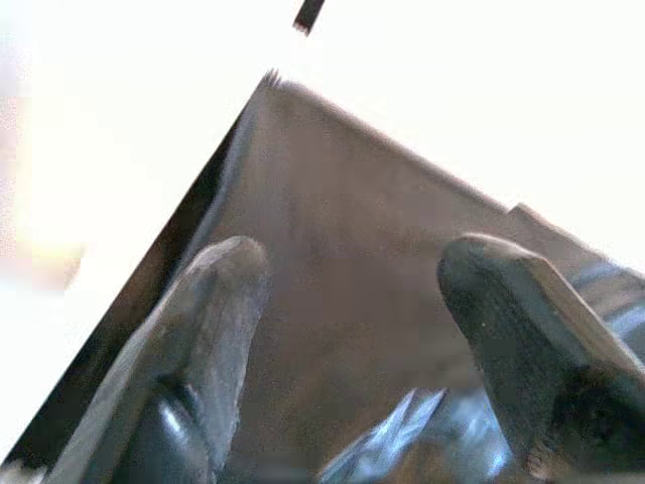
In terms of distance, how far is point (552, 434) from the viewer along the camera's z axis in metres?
0.063

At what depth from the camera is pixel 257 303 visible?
89mm

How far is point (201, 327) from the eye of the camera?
6.4cm

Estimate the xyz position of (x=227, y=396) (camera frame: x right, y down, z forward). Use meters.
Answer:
(-0.017, 0.027, 0.070)

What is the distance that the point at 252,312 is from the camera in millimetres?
86

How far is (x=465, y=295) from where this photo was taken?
86 mm

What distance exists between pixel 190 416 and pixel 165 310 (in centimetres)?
1.7

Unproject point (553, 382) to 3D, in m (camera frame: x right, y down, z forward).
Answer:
(0.034, 0.021, 0.062)

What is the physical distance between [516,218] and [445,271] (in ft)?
1.700

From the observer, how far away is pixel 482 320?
7.9 cm

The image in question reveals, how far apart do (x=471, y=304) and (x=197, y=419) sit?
5.6cm

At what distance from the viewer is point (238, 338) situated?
0.250ft

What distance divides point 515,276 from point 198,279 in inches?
2.19

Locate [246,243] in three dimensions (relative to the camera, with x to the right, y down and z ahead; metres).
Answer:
(-0.018, 0.001, 0.093)

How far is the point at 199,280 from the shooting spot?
7.2 cm

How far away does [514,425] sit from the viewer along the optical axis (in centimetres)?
7.0

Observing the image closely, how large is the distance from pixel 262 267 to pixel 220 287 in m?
0.023
